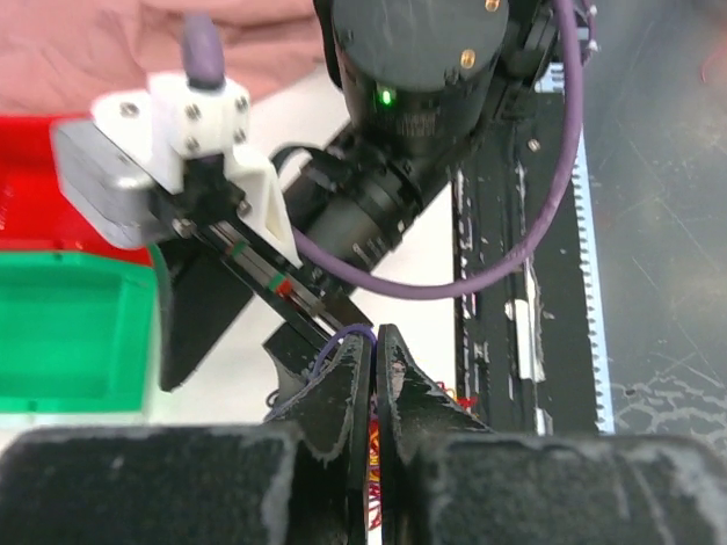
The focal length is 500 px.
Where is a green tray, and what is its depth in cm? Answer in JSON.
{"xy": [16, 336], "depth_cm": 44.6}
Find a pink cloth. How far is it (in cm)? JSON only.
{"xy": [20, 51], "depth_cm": 46.2}
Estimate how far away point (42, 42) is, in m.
0.483
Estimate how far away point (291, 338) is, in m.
0.175
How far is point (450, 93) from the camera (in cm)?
15.8
